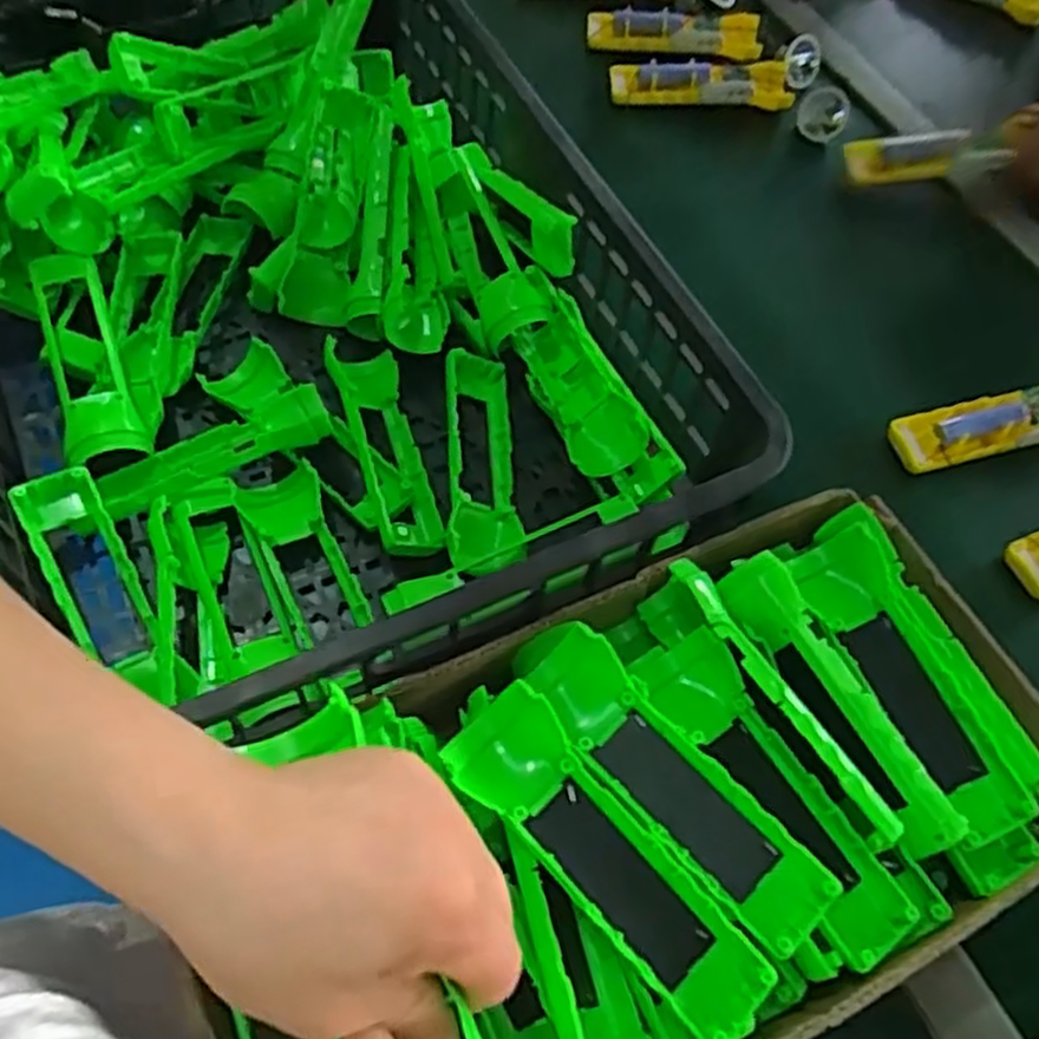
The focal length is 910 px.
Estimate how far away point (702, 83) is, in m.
0.84
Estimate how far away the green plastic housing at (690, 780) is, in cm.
41.8
